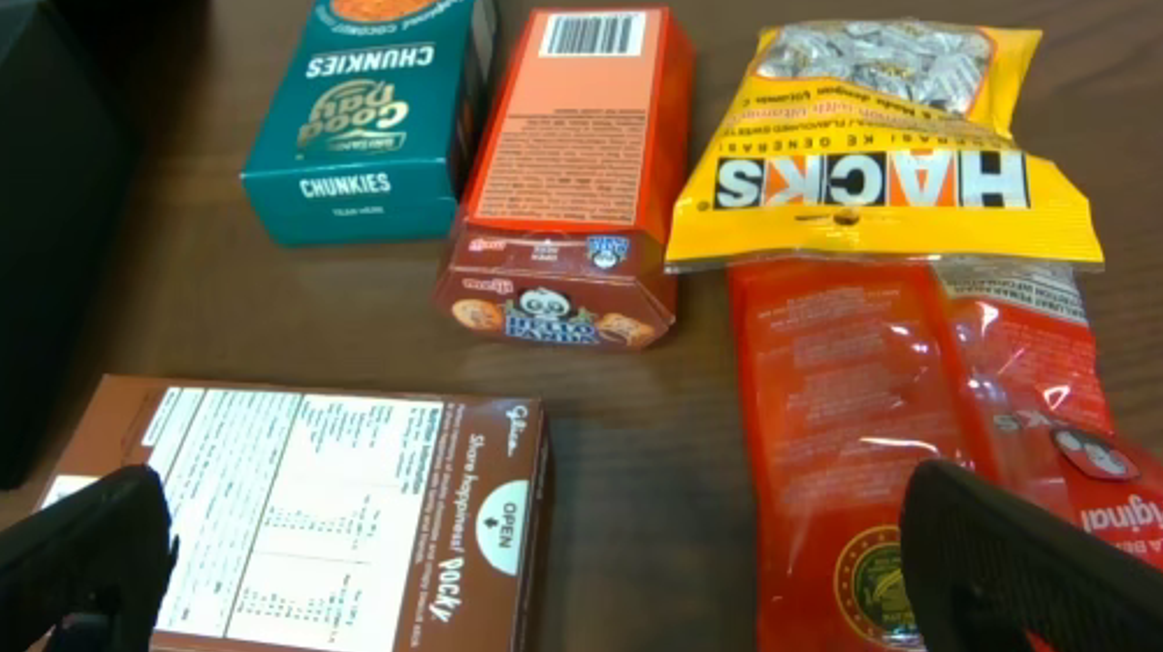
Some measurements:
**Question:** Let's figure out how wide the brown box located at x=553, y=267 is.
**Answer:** 7.0 cm

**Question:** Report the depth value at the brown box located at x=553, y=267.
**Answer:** 23.4 cm

